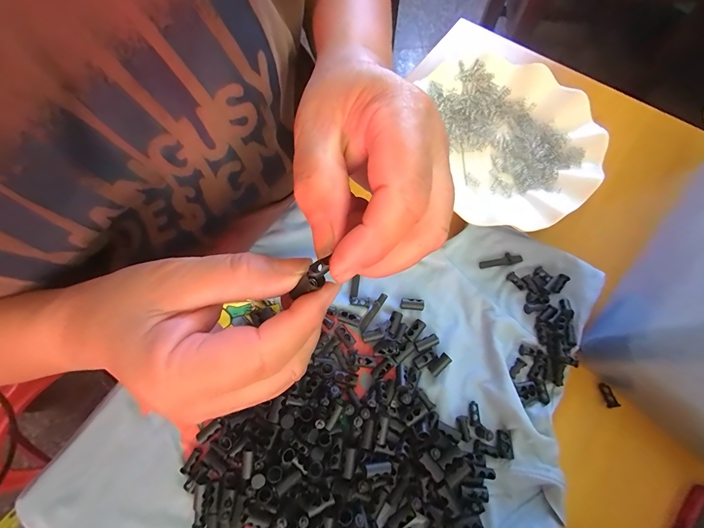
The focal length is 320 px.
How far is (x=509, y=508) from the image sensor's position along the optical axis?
8.58 inches

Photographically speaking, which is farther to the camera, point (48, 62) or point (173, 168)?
point (173, 168)

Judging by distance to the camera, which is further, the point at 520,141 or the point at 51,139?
the point at 520,141

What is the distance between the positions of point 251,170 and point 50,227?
110 millimetres

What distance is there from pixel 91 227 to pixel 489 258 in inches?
11.08

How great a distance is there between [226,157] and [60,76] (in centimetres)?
7.7

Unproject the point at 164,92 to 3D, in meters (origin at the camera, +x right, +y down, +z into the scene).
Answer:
(-0.100, -0.091, 0.170)

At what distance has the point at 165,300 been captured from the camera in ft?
0.430

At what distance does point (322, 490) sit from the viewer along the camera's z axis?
8.54 inches

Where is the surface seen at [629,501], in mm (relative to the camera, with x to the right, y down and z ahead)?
(211, 180, 244)

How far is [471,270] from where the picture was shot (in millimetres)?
272

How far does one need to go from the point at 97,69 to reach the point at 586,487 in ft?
1.395

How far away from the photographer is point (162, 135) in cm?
18.1

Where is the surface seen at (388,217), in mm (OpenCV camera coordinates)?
(12, -16, 109)

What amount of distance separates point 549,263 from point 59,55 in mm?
337

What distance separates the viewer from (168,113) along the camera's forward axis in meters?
0.176

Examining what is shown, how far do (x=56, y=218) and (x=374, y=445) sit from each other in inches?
9.07

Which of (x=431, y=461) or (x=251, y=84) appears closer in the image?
(x=251, y=84)

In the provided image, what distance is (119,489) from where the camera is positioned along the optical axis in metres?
0.222

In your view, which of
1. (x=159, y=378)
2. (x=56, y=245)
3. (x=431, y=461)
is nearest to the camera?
(x=159, y=378)

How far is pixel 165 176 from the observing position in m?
0.201

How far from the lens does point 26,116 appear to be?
146 mm

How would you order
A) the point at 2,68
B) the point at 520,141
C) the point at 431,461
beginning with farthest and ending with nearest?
the point at 520,141 > the point at 431,461 > the point at 2,68
